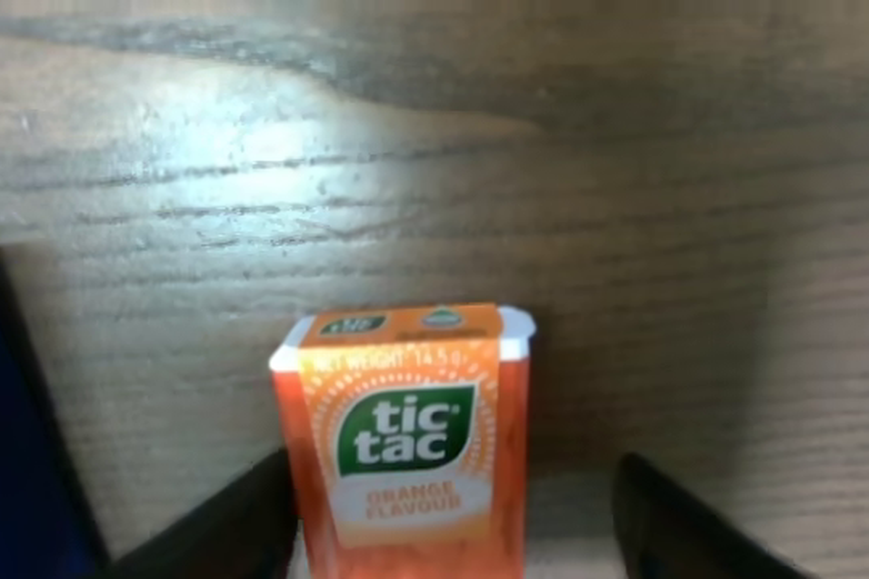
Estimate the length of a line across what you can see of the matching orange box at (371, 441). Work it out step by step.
Real size ≈ 3.5 cm
Endpoints: (287, 441), (525, 441)
Apparent size = 525 - 287 = 238 px
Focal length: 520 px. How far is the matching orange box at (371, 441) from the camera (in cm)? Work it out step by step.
Distance = focal length * real size / apparent size = 520 * 3.5 / 238 = 7.6 cm
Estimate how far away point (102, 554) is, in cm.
10.2
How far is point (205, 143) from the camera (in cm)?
8.1
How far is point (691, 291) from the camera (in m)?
0.092
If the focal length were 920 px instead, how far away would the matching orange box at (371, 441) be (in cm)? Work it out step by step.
Distance = focal length * real size / apparent size = 920 * 3.5 / 238 = 13.5 cm
